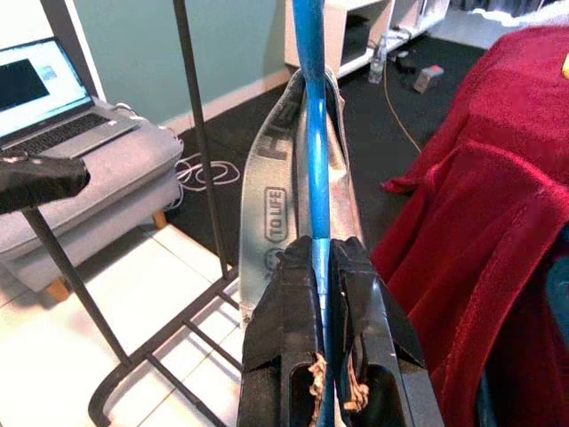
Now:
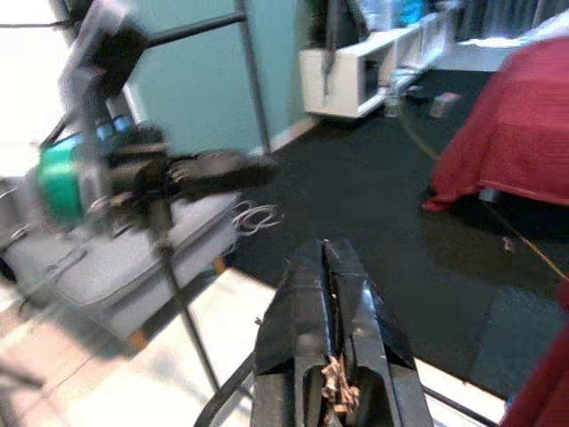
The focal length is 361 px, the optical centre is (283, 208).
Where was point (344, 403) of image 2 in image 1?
moved
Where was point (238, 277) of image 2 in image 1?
[178, 236]
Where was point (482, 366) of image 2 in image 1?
hidden
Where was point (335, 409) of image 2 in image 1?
moved
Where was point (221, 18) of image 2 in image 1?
out of view
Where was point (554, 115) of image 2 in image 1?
[526, 114]
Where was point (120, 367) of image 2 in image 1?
[36, 316]
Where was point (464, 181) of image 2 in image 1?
[425, 169]
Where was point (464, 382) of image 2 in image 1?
hidden
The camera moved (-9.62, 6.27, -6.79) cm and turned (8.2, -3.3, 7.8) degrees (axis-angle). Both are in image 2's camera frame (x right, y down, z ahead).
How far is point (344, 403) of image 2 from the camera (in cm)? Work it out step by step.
In image 1: it moved, so can't triangulate
Depth by eye ≈ 6.3 cm
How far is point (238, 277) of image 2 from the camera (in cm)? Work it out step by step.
In image 1: (178, 236)
Lens distortion: small
Without the rotation = (178, 236) rotated by (-8.2, 3.3, -7.8) degrees = (206, 301)
Parallax in x = 206 − 238 = -32 px
Pixels from centre = 206 − 283 = -77 px
Depth = (focal length × move right − pixels from centre × move ahead) / parallax = (361 × (-9.62) − (-77) × (-6.79)) / (-32) = (-3472.82 − 522.83) / (-32) = -3995.65 / (-32) = 124.9 cm
